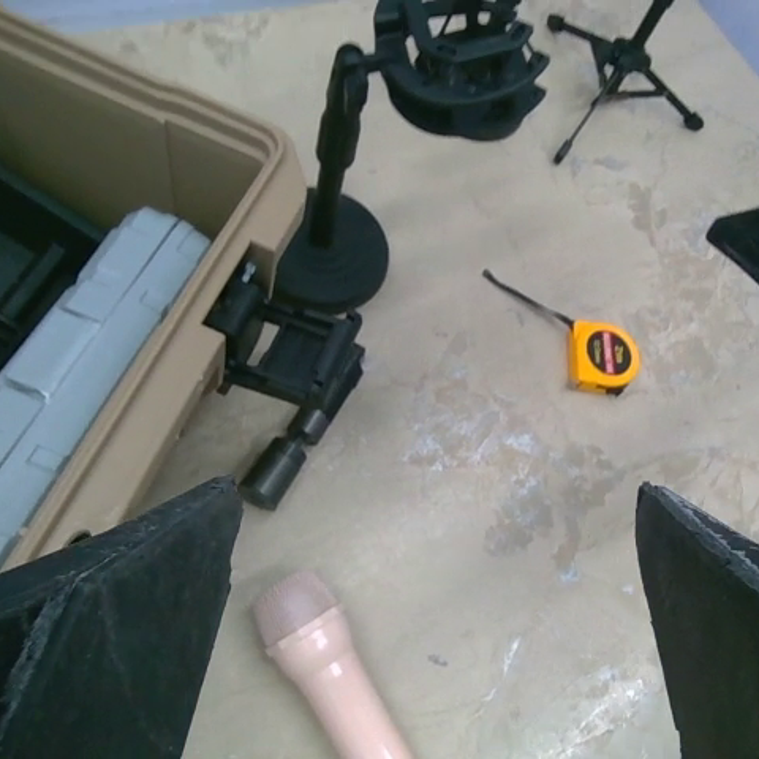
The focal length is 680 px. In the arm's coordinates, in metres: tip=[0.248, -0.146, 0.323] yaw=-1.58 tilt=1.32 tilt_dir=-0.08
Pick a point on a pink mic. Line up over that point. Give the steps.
Pink mic: at (324, 664)
Spot straight below the gripper: (328, 637)
Error right in the picture: about -0.001 m
Error up in the picture: about -0.013 m
Picture right, in the arm's axes = (cos(yaw), sin(yaw)) = (cos(-1.58), sin(-1.58)) = (-0.009, -1.000)
Picture up, in the arm's axes = (-sin(yaw), cos(yaw)) = (1.000, -0.009)
Move = error right * picture right + error up * picture up = -0.001 * (-0.009, -1.000) + (-0.013) * (1.000, -0.009) = (-0.013, 0.001) m
New position = tip + move = (0.248, -0.146) + (-0.013, 0.001) = (0.235, -0.145) m
Length of the move = sqrt((-0.013)^2 + 0.001^2) = 0.013 m
Lined up to begin with (within 0.02 m)? 0.013 < 0.02, so yes
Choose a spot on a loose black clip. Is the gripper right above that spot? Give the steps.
Loose black clip: at (277, 467)
Spot straight below the gripper: (328, 637)
Error right in the picture: about -0.040 m
Error up in the picture: about 0.101 m
Picture right, in the arm's axes = (cos(yaw), sin(yaw)) = (cos(-1.58), sin(-1.58)) = (-0.009, -1.000)
Picture up, in the arm's axes = (-sin(yaw), cos(yaw)) = (1.000, -0.009)
Move = error right * picture right + error up * picture up = -0.040 * (-0.009, -1.000) + 0.101 * (1.000, -0.009) = (0.101, 0.039) m
New position = tip + move = (0.248, -0.146) + (0.101, 0.039) = (0.349, -0.107) m
Length of the move = sqrt(0.101^2 + 0.039^2) = 0.108 m
Lined up (within 0.02 m)? 0.108 >= 0.02, so no
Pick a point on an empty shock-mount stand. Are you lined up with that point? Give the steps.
Empty shock-mount stand: at (340, 237)
Spot straight below the gripper: (328, 637)
Error right in the picture: about -0.017 m
Error up in the picture: about 0.291 m
Picture right, in the arm's axes = (cos(yaw), sin(yaw)) = (cos(-1.58), sin(-1.58)) = (-0.009, -1.000)
Picture up, in the arm's axes = (-sin(yaw), cos(yaw)) = (1.000, -0.009)
Move = error right * picture right + error up * picture up = -0.017 * (-0.009, -1.000) + 0.291 * (1.000, -0.009) = (0.291, 0.014) m
New position = tip + move = (0.248, -0.146) + (0.291, 0.014) = (0.539, -0.132) m
Length of the move = sqrt(0.291^2 + 0.014^2) = 0.291 m
Lined up (within 0.02 m)? 0.291 >= 0.02, so no
